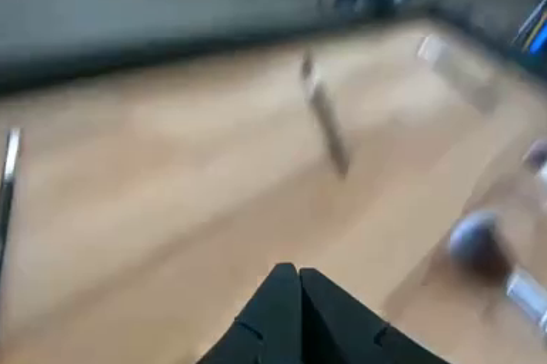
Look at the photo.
Measured along the approach axis, the fingertips are short of the makeup brush at (543, 159) by 28.5 cm.
To line the gripper up with the makeup brush at (543, 159), it needs to move 23.0 cm to the right.
